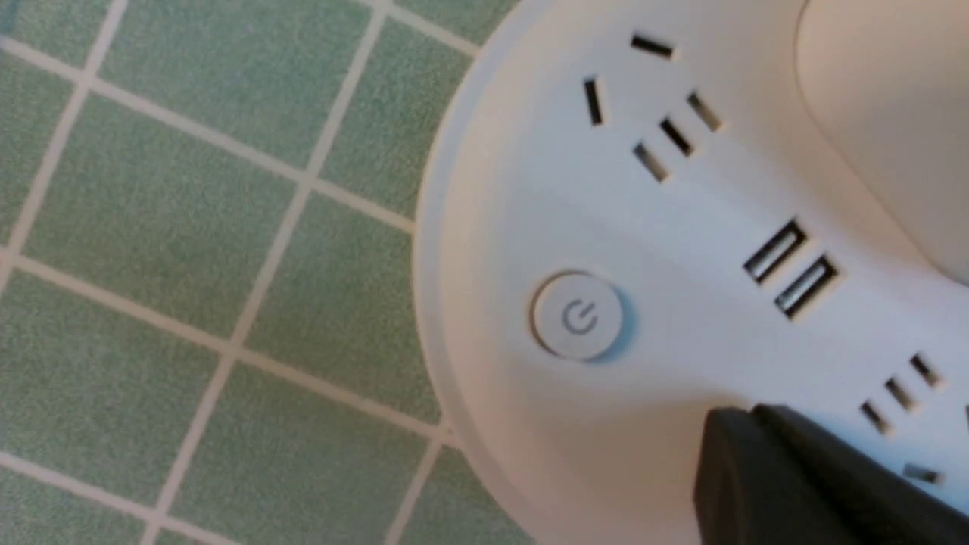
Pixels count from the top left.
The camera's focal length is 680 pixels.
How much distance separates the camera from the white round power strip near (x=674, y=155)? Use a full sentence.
The picture puts the white round power strip near (x=674, y=155) at a depth of 4.6 in.
